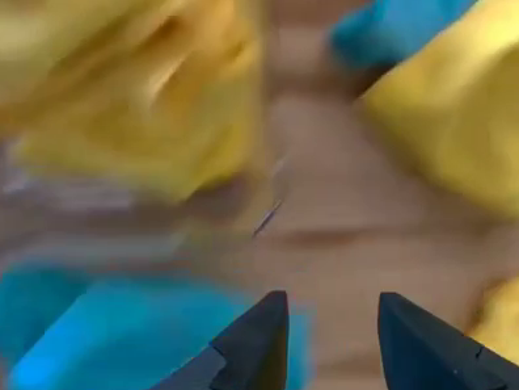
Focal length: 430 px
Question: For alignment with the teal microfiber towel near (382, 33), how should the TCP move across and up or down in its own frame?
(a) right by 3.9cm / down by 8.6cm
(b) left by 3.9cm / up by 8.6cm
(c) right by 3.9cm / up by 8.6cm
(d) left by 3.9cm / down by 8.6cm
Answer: c

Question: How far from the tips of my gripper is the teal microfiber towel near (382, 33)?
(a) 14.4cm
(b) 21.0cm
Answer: b

